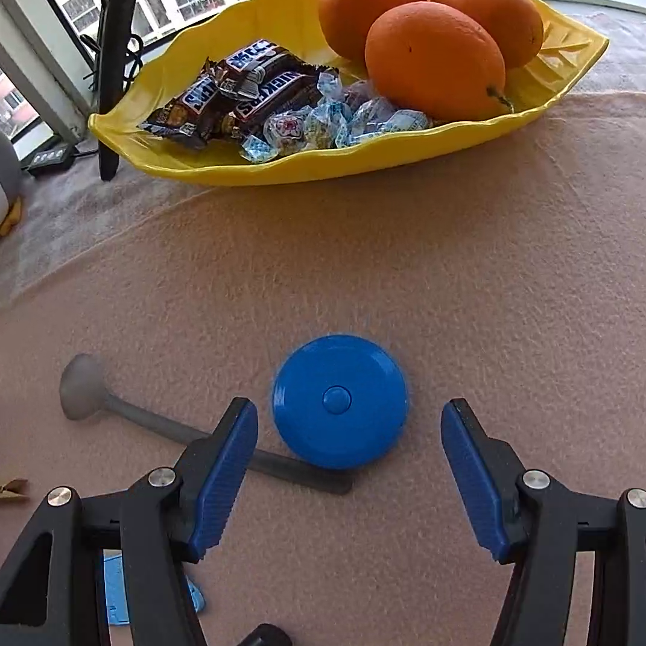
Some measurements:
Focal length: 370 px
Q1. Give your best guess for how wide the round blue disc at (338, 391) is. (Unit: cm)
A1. approx. 5 cm

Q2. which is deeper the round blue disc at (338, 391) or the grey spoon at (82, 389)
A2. the grey spoon

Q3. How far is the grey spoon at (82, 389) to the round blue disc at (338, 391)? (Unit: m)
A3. approx. 0.13 m

